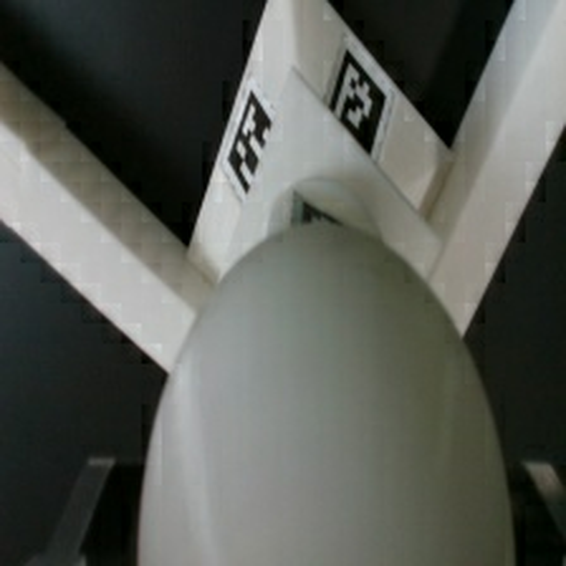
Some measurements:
<question>Camera-to-surface at (534, 173) range? Tell me briefly.</question>
<answer>Its depth is about 15.1 cm.</answer>
<question>Give me the range from the camera to the surface at (102, 435). Tell me briefly.</question>
<answer>Approximately 21.4 cm.</answer>
<question>What distance separates the surface at (29, 130) from the camera? Tell me briefly.</question>
<answer>About 16.0 cm from the camera.</answer>
<question>depth from camera for the surface at (549, 193)
Tell me briefly.</question>
<answer>I'd say 18.3 cm.</answer>
<question>What's the depth of the surface at (64, 56) in this frame? Tell me briefly.</question>
<answer>Estimated at 17.6 cm.</answer>
<question>Calculate the distance from the surface at (64, 56) to the surface at (29, 130). Tell me briefly.</question>
<answer>approx 2.7 cm</answer>
<question>How far away does the surface at (514, 210) sit from the point where this was shot? Tell me briefly.</question>
<answer>It's 15.4 cm away.</answer>
